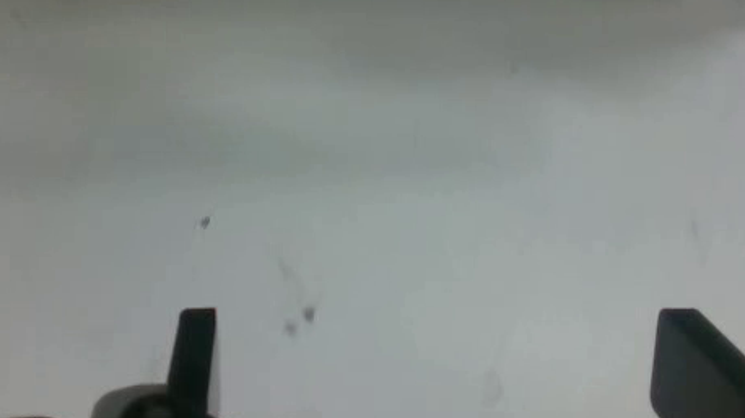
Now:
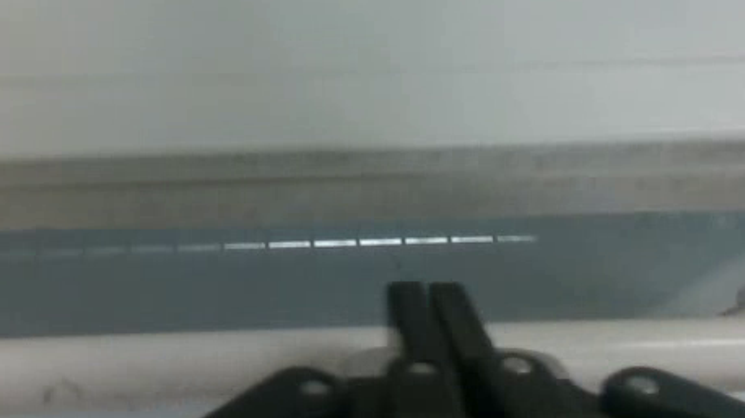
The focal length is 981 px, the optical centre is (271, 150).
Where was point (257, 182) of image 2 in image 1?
out of view
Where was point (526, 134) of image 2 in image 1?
out of view
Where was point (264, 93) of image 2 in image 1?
out of view
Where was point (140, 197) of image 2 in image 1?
out of view
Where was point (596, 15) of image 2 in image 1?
out of view
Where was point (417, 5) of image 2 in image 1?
out of view
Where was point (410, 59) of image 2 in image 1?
out of view
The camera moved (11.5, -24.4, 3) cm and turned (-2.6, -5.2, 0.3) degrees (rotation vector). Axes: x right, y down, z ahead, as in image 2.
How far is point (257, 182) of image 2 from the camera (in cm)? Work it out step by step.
Same point in image 1: out of view, so can't triangulate
Depth ≈ 26.2 cm
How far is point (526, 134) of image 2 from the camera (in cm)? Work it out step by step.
Same point in image 1: out of view, so can't triangulate
Depth ≈ 24.9 cm
